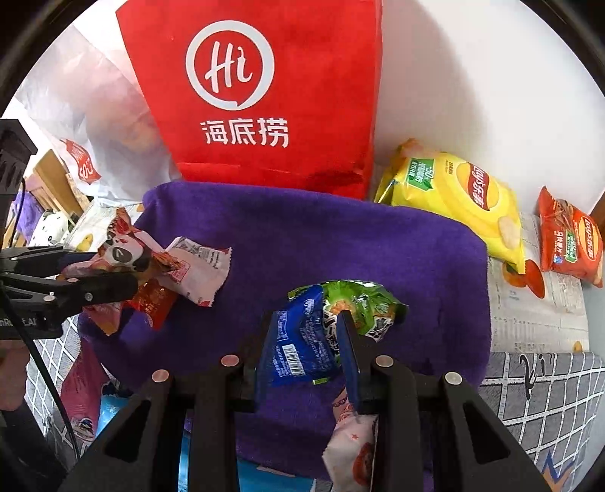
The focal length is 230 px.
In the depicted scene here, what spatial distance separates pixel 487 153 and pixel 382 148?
147mm

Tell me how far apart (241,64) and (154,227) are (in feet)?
0.628

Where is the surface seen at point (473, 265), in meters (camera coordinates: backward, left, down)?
(-0.153, -0.133, 0.007)

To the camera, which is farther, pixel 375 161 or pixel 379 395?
pixel 375 161

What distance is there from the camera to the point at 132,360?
0.155 metres

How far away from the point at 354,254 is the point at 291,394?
125 millimetres

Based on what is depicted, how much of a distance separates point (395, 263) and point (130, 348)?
258 millimetres

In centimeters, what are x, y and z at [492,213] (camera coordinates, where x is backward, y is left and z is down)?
(-18.3, -19.3, -4.6)

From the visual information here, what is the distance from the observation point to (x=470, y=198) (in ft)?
0.622

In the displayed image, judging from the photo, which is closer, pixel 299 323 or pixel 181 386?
pixel 181 386

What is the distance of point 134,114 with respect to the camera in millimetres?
188

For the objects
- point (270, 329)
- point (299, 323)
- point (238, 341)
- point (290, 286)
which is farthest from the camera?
point (290, 286)

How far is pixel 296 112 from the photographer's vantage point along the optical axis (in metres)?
0.152

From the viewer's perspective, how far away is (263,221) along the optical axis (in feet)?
0.726

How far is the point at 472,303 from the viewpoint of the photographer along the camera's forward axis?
0.455 ft

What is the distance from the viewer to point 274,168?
8.05 inches

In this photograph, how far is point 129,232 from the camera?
0.446ft

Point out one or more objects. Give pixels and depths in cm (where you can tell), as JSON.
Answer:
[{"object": "red bag", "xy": [321, 57], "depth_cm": 10.9}, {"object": "red-orange chips bag", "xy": [571, 242]}, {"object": "green packet", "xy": [356, 303], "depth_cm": 13.1}, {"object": "yellow chips bag", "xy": [454, 197], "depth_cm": 19.0}, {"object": "blue packet", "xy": [295, 341], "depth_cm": 14.2}]
